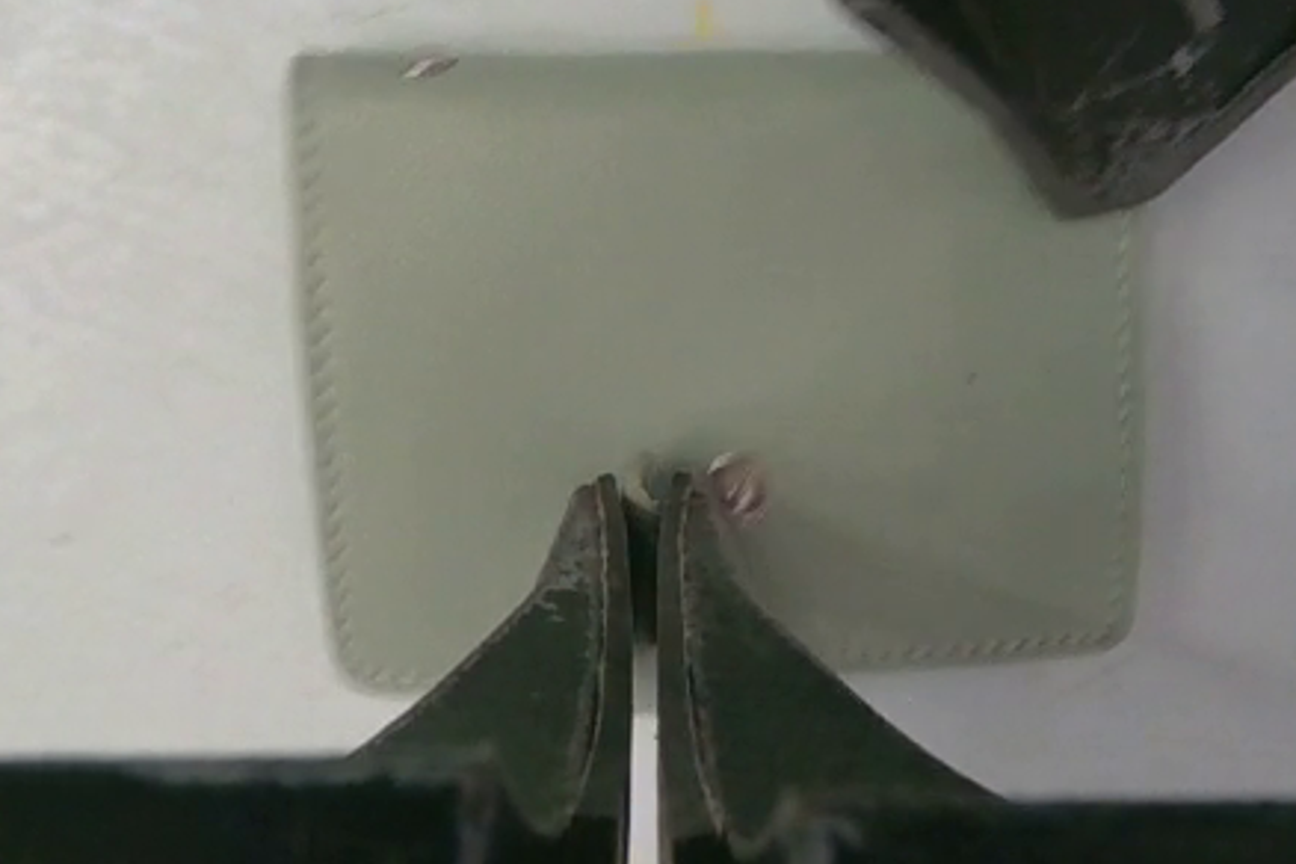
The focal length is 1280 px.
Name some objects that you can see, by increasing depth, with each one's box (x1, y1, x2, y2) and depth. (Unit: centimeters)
- gray-green square mat: [293, 53, 1142, 686], 16.2 cm
- small shiny metal piece: [707, 453, 769, 527], 16.7 cm

